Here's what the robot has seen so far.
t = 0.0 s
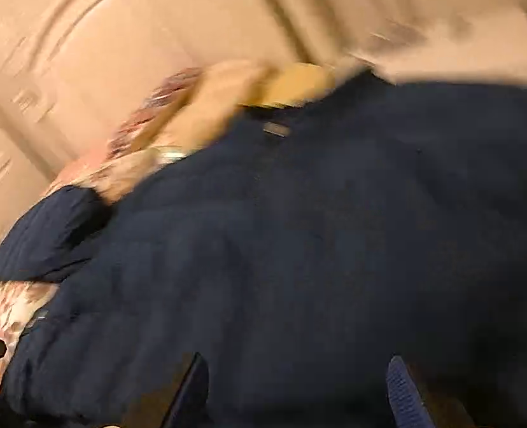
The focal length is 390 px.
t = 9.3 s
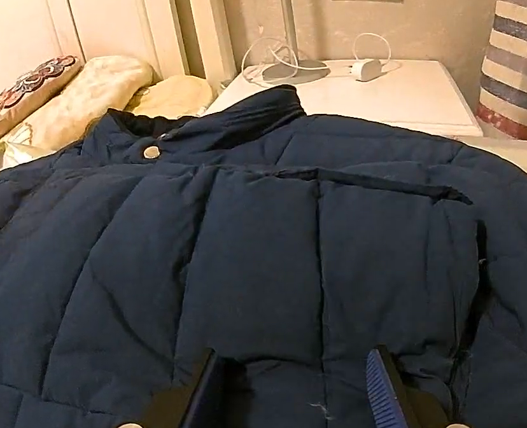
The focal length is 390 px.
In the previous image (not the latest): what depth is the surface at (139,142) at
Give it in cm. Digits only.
101.7
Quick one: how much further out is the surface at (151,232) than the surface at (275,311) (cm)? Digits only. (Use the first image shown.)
16.0
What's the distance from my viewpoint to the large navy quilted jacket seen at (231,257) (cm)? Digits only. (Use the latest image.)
14.9
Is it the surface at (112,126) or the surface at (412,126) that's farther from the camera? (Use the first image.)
surface at (112,126)
